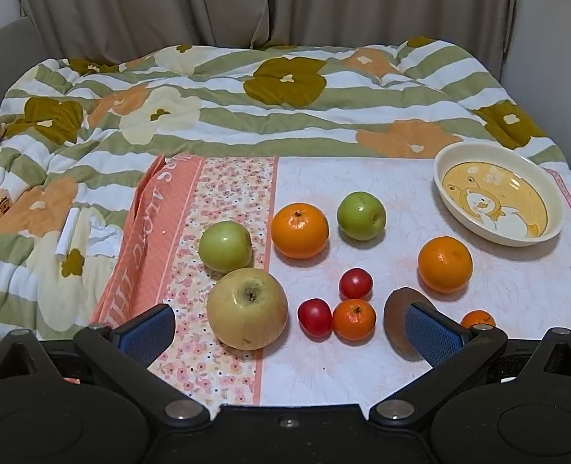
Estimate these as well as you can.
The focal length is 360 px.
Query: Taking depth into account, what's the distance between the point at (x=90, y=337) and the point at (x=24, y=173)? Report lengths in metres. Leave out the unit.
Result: 0.98
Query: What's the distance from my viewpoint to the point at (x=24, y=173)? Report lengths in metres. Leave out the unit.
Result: 0.79
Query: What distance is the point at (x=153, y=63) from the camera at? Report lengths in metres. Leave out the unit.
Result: 1.29
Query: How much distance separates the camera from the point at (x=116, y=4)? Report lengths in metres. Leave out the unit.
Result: 1.18
